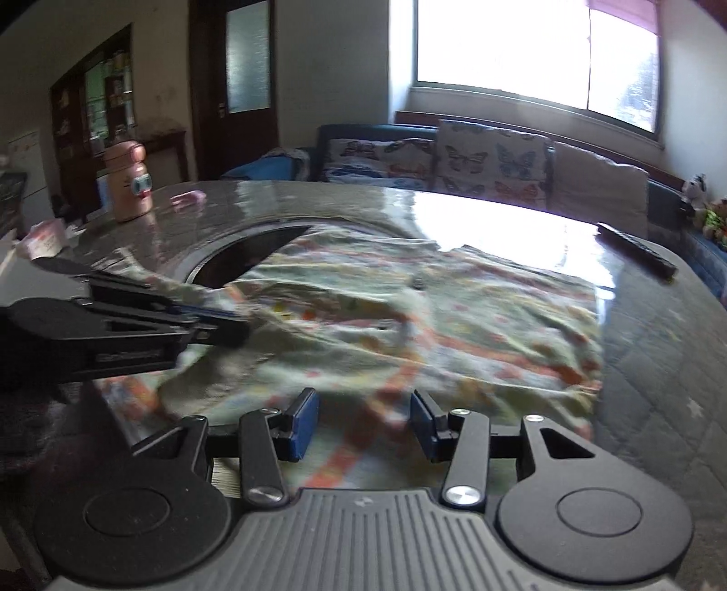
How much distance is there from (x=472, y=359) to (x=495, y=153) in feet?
5.382

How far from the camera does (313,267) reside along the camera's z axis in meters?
0.332

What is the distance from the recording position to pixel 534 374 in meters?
0.198

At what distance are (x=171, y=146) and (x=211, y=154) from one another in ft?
1.223

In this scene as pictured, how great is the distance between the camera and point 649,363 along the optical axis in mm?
209

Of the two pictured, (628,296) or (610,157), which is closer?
(628,296)

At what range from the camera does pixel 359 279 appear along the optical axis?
0.314 metres

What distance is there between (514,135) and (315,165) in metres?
1.126

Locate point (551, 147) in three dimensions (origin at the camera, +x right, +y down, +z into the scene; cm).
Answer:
(100.1, -88.5, 142.7)

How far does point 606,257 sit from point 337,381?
0.433m

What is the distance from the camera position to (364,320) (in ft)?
0.832

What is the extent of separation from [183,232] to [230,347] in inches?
12.90

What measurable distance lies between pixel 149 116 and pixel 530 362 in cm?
338.6

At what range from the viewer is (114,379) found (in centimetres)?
18.0

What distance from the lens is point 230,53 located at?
6.634ft

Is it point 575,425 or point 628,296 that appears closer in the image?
point 575,425

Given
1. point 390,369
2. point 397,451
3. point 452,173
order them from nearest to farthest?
point 397,451 → point 390,369 → point 452,173

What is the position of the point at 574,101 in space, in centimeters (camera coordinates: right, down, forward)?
(161.4, -163.0, 181.7)

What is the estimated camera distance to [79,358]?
0.314 feet

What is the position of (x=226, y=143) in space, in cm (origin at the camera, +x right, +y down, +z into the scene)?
(-114.2, -144.0, 242.2)

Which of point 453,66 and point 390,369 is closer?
point 390,369

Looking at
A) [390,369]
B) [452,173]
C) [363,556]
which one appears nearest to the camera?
[363,556]

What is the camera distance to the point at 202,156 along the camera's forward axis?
2.381 m
